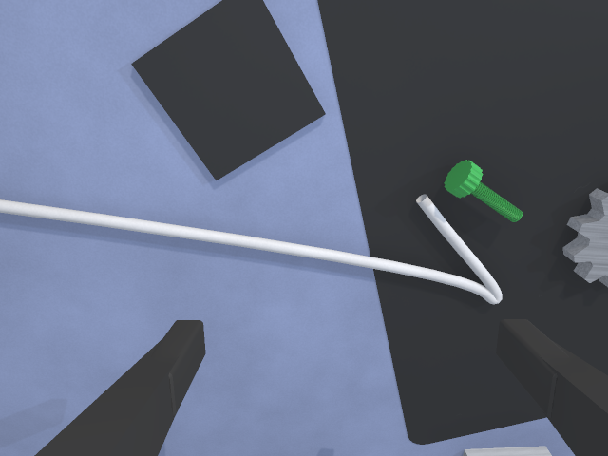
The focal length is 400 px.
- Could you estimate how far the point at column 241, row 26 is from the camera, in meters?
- about 0.139 m
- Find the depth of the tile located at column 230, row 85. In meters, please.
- about 0.147 m
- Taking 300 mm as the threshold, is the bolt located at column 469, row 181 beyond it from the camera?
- no
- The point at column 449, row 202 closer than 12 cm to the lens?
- no
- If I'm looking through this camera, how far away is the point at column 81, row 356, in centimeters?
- about 19.8 cm
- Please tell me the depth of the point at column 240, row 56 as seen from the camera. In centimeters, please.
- about 14.3 cm
